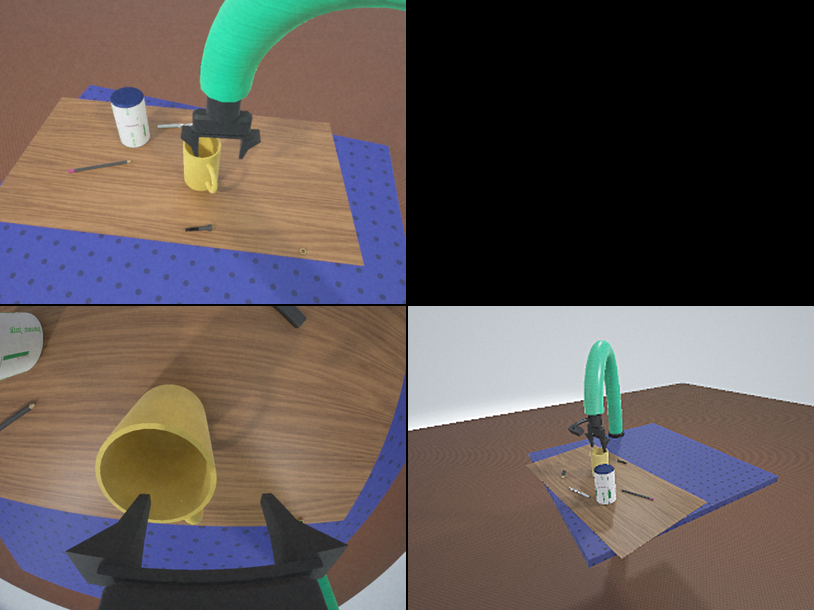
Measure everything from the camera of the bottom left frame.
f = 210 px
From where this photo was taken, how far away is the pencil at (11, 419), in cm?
Roughly 17.3 cm from the viewpoint.
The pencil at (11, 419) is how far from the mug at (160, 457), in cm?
Somewhere around 19.5 cm.
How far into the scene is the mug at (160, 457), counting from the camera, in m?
0.196 m from the camera.
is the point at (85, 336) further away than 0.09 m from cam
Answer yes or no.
Yes.
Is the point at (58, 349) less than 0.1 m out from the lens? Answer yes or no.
No.
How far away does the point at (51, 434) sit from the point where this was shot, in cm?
That's 19.6 cm.
